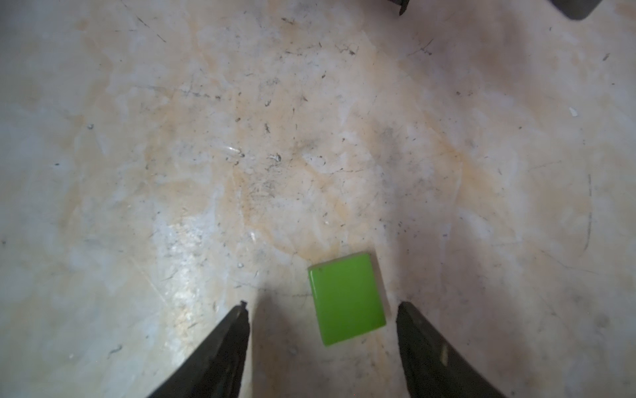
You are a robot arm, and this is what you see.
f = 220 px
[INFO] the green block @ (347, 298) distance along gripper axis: 8 mm
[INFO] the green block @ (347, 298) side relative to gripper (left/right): right
